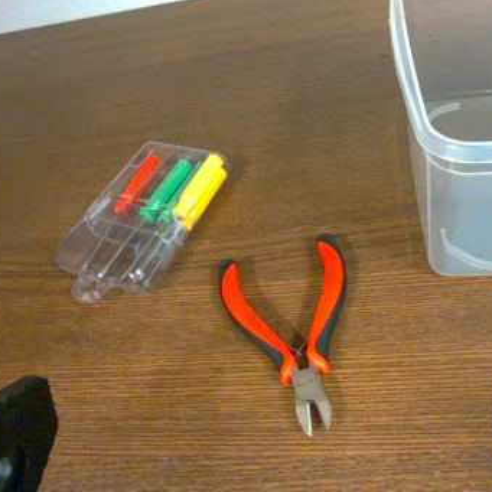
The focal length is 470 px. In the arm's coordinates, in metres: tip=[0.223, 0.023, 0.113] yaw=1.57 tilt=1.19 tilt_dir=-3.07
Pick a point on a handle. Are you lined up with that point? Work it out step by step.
Handle: pixel (244, 318)
Going straight down, the gripper lands: below the image
Offset right in the image ≈ -0.037 m
Offset up in the image ≈ 0.091 m
Image right, in the arm's axes = (cos(yaw), sin(yaw)) = (cos(1.57), sin(1.57)) = (0.001, 1.000)
Image up, in the arm's axes = (-sin(yaw), cos(yaw)) = (-1.000, 0.001)
Move = offset right × image right + offset up × image up = -0.037 × (0.001, 1.000) + 0.091 × (-1.000, 0.001) = (-0.091, -0.037) m
Target = tip + move = (0.223, 0.023) + (-0.091, -0.037) = (0.132, -0.014) m
Distance to move = √((-0.091)² + (-0.037)²) = 0.098 m
Lined up (within 0.02 m)? 0.098 ≥ 0.02, so no
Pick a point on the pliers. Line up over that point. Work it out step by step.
Pliers: pixel (296, 375)
Going straight down, the gripper lands: below the image
Offset right in the image ≈ -0.011 m
Offset up in the image ≈ 0.058 m
Image right, in the arm's axes = (cos(yaw), sin(yaw)) = (cos(1.57), sin(1.57)) = (0.001, 1.000)
Image up, in the arm's axes = (-sin(yaw), cos(yaw)) = (-1.000, 0.001)
Move = offset right × image right + offset up × image up = -0.011 × (0.001, 1.000) + 0.058 × (-1.000, 0.001) = (-0.058, -0.011) m
Target = tip + move = (0.223, 0.023) + (-0.058, -0.011) = (0.165, 0.012) m
Distance to move = √((-0.058)² + (-0.011)²) = 0.059 m
Lined up already (within 0.02 m)? 0.059 ≥ 0.02, so no
